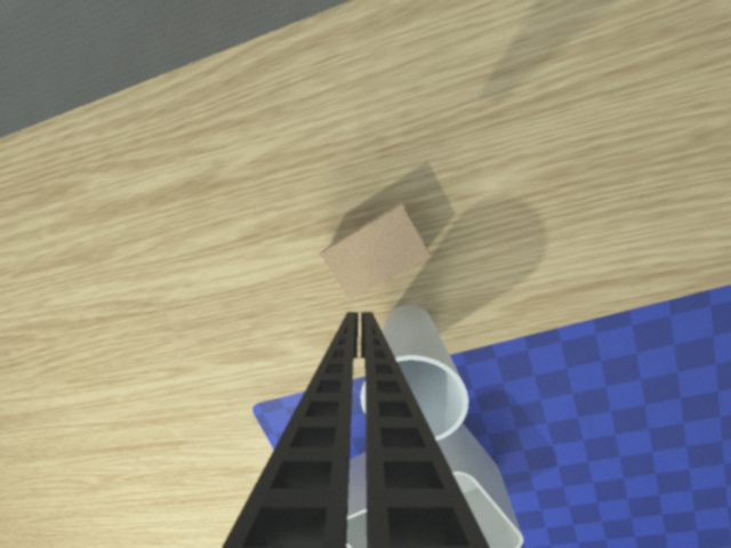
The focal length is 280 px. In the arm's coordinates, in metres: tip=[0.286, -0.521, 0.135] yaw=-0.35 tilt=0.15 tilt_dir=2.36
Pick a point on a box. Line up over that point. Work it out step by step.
Box: at (376, 251)
Spot straight below the gripper: (375, 267)
Offset right in the picture ≈ 0.001 m
Offset up in the picture ≈ 0.014 m
Picture right, in the arm's axes = (cos(yaw), sin(yaw)) = (cos(-0.35), sin(-0.35)) = (0.939, -0.343)
Picture up, in the arm's axes = (-sin(yaw), cos(yaw)) = (0.343, 0.939)
Move = offset right × picture right + offset up × picture up = 0.001 × (0.939, -0.343) + 0.014 × (0.343, 0.939) = (0.006, 0.013) m
New position = tip + move = (0.286, -0.521) + (0.006, 0.013) = (0.292, -0.508) m
Length of the move = √(0.006² + 0.013²) = 0.014 m
Lined up to begin with (within 0.02 m)? 0.014 < 0.02, so yes
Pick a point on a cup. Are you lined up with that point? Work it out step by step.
Cup: at (423, 376)
Spot straight below the gripper: (375, 267)
Offset right in the picture ≈ 0.047 m
Offset up in the picture ≈ -0.095 m
Picture right, in the arm's axes = (cos(yaw), sin(yaw)) = (cos(-0.35), sin(-0.35)) = (0.939, -0.343)
Picture up, in the arm's axes = (-sin(yaw), cos(yaw)) = (0.343, 0.939)
Move = offset right × picture right + offset up × picture up = 0.047 × (0.939, -0.343) + (-0.095) × (0.343, 0.939) = (0.012, -0.105) m
New position = tip + move = (0.286, -0.521) + (0.012, -0.105) = (0.298, -0.626) m
Length of the move = √(0.012² + (-0.105)²) = 0.106 m
Lined up (within 0.02 m)? 0.106 ≥ 0.02, so no
